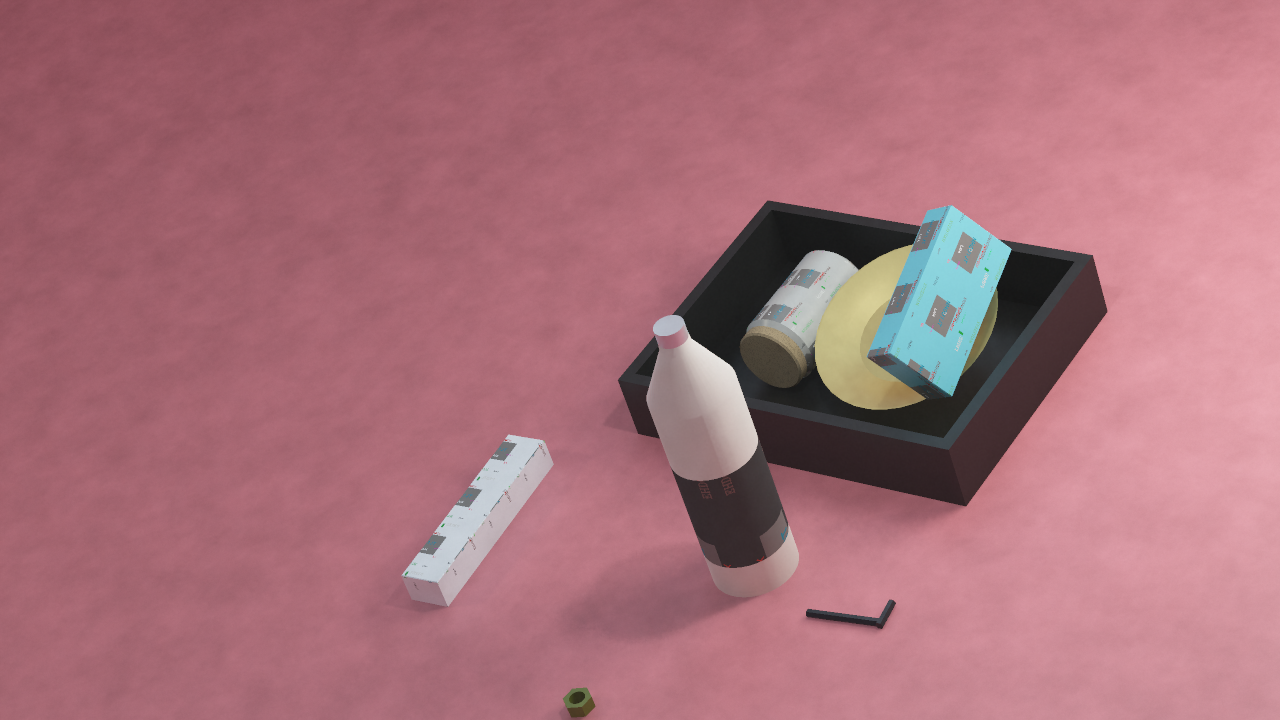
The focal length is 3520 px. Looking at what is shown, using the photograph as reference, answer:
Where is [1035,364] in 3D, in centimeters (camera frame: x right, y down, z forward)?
(39.2, 0.4, 348.9)

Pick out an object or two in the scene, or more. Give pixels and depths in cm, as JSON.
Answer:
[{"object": "box", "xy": [939, 303], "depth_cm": 346.0}, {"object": "hex key", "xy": [854, 618], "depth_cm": 333.8}]

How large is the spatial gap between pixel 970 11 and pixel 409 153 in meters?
0.685

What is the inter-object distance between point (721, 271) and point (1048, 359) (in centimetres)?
38.9

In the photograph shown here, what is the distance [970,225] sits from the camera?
11.453ft

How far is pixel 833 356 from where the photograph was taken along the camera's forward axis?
3.587 m

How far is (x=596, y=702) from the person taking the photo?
3.362 meters

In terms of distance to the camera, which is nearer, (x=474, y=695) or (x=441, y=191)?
(x=474, y=695)

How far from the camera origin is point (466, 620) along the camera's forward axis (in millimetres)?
3508

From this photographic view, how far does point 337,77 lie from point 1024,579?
1.395 m

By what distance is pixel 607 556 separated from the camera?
3.522 meters

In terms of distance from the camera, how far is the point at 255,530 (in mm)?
3717

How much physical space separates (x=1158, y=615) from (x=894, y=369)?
38.6cm

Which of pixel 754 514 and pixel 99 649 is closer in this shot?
pixel 754 514

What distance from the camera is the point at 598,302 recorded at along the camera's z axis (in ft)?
12.640

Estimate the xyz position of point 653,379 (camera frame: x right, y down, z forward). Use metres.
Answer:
(0.013, 0.018, 3.293)

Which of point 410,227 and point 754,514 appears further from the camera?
point 410,227

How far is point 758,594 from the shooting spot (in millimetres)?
3412
